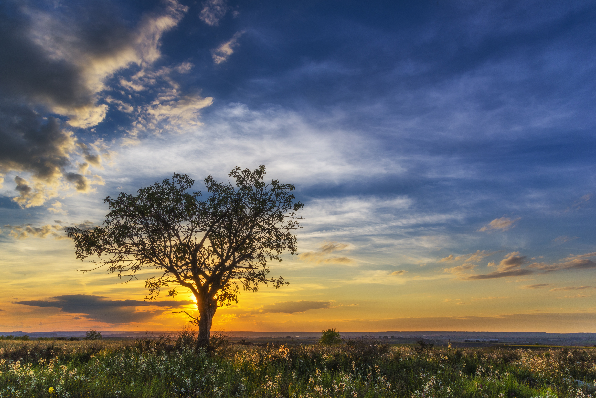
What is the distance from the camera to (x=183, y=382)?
8.65 meters

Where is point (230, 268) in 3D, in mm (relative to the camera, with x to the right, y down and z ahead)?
(-4902, 5082, 22938)

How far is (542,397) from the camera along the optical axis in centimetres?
722

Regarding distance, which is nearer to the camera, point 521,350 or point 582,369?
point 582,369

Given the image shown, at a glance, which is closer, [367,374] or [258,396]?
[258,396]

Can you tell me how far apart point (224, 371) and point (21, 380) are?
15.6 ft

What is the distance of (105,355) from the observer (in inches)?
556

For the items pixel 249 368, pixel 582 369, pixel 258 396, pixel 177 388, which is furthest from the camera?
pixel 582 369

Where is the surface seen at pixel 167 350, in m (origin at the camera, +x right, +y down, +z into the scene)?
(-6.69, 7.80, 16.17)

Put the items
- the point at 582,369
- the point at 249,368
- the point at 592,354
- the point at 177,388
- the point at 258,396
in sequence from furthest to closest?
1. the point at 592,354
2. the point at 582,369
3. the point at 249,368
4. the point at 177,388
5. the point at 258,396

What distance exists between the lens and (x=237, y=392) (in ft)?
25.4

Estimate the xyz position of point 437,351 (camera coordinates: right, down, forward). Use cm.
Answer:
(753, 825, 1700)

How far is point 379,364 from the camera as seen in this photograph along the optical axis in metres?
12.0

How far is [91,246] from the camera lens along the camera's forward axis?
20891 millimetres

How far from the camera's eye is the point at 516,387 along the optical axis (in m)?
9.07

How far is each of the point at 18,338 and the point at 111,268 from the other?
42476 mm

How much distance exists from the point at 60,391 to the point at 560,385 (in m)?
13.8

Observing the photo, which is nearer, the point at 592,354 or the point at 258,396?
the point at 258,396

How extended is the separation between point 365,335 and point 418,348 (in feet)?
14.8

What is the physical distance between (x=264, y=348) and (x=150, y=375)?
24.6 feet

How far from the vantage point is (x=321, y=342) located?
42938 millimetres

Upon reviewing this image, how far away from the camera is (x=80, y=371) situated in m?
9.36

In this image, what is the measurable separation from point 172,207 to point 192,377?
14629 mm
